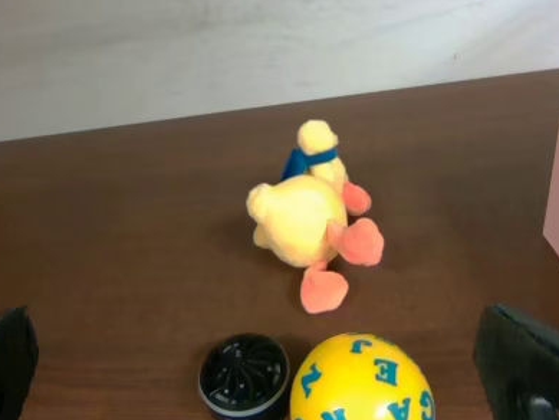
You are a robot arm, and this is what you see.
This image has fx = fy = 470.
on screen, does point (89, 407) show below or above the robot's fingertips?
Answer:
In the image, point (89, 407) is below the robot's fingertips.
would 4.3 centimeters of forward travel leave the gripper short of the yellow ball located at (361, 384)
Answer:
yes
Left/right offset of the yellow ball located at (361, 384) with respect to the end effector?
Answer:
4.7 centimeters right or so.
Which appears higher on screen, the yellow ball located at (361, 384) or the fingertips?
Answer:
In the image, the fingertips appear higher than the yellow ball located at (361, 384).
